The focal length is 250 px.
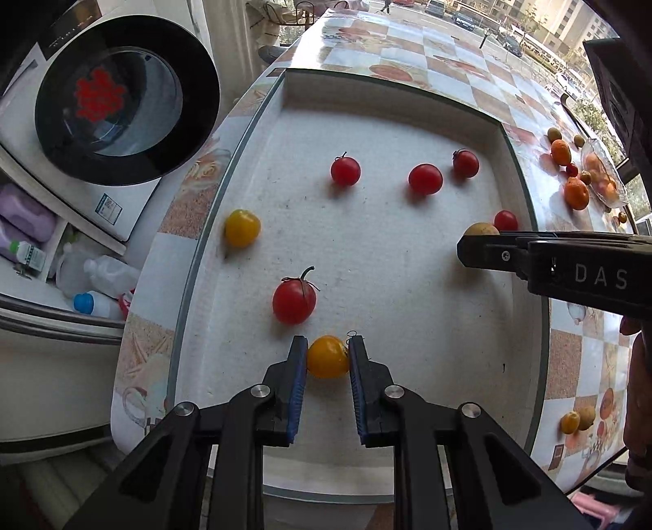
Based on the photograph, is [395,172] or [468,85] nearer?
[395,172]

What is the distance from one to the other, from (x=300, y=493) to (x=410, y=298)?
123 millimetres

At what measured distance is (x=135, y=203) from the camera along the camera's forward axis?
661 millimetres

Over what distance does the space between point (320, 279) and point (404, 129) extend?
15.5 cm

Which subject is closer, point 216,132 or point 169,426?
point 169,426

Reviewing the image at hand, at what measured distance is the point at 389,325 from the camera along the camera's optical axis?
5.42 inches

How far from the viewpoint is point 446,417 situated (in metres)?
0.063

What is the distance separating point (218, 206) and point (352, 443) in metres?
0.151

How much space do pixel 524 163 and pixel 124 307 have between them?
77.5cm

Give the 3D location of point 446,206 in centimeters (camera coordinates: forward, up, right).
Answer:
(16.4, 5.3, 8.6)

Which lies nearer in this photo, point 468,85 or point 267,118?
point 267,118

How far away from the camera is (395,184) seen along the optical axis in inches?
6.50

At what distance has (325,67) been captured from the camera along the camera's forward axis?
0.215 m

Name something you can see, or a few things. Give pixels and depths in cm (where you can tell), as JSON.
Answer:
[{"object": "white tray", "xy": [391, 110], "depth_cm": 18.8}, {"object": "washing machine", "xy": [122, 98]}, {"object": "small yellow cherry tomato", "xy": [327, 358], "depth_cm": 11.0}]

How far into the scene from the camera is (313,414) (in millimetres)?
122

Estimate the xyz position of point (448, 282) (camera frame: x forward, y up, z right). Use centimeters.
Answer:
(14.7, -0.2, 7.6)

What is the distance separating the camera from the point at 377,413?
0.222ft

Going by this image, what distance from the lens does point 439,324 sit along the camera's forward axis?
0.139 m
